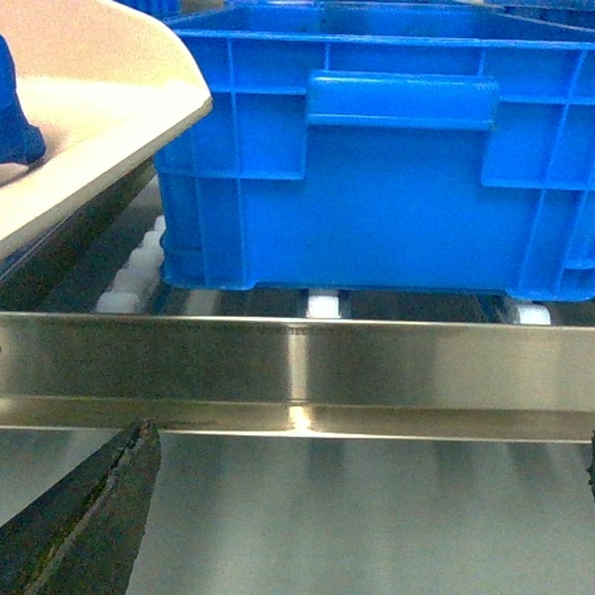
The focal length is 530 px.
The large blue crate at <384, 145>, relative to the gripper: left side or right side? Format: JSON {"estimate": "right"}
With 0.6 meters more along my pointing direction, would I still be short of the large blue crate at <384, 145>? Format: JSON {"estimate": false}
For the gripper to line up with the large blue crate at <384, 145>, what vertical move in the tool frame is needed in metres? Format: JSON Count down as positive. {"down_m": -0.007}
